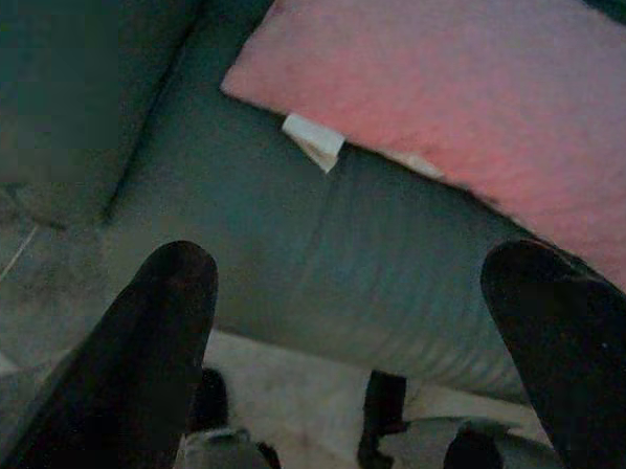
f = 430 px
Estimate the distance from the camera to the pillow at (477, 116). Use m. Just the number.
0.307
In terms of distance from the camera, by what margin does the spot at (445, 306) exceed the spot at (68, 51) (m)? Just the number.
0.123
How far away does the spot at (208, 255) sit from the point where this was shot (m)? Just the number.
0.098
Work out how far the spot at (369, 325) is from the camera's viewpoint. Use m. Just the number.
0.346
